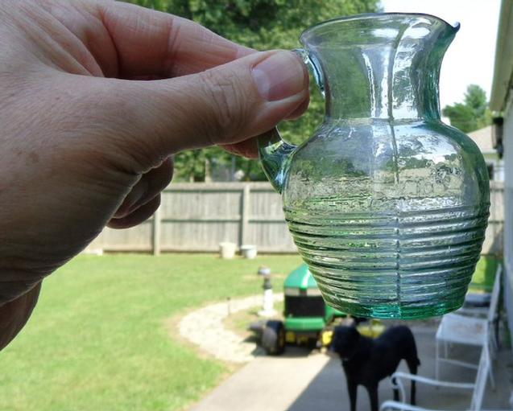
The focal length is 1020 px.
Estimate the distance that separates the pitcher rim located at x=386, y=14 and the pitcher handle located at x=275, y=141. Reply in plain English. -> They're about 2.6 inches apart.
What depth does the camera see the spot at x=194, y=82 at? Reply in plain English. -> I'd estimate 13.9 inches.
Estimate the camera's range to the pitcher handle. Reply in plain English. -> Roughly 14.4 inches from the viewpoint.
